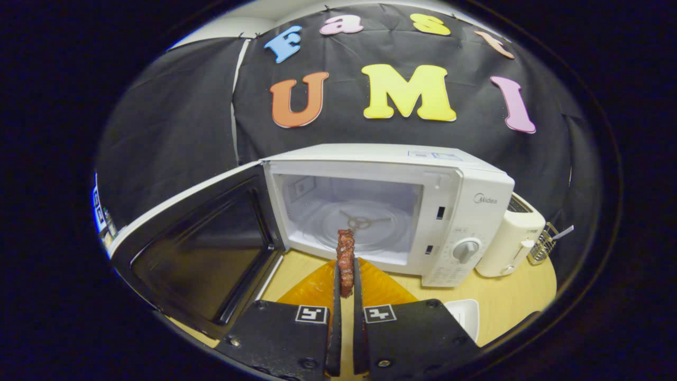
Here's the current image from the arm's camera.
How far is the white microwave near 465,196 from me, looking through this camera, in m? Approximately 0.158m.
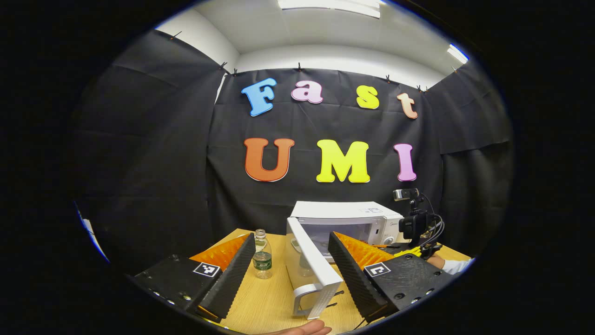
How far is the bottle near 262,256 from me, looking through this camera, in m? Approximately 0.348m.
